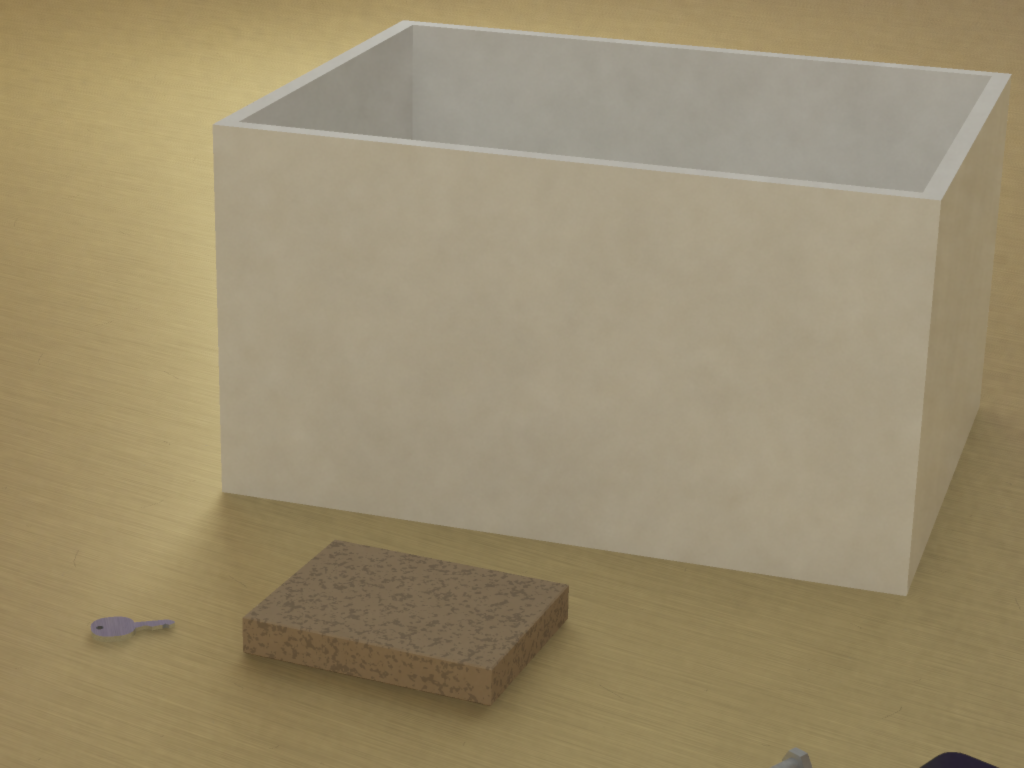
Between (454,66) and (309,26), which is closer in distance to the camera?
(454,66)

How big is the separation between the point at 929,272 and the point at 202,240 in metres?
0.783

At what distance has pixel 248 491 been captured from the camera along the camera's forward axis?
136.2cm

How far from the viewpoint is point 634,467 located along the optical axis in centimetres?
127.9

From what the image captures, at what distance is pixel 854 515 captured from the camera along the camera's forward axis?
1248 mm

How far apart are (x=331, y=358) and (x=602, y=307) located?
16.4cm

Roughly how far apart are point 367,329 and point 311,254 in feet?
0.170

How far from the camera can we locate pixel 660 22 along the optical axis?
2.629 metres

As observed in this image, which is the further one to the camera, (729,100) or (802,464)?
(729,100)

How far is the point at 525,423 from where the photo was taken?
1.291 metres

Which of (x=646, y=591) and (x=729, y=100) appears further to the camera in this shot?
(x=729, y=100)

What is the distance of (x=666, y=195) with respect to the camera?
1.222m

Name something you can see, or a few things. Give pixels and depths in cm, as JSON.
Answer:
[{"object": "key", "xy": [123, 628], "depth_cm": 119.4}]

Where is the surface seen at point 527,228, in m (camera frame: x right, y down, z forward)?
(0.008, -0.083, 1.252)

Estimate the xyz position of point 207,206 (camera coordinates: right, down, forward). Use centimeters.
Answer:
(-24.9, -14.5, 191.5)

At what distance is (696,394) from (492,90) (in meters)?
0.368

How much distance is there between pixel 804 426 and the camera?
1.240 meters

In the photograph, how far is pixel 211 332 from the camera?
162.7 centimetres
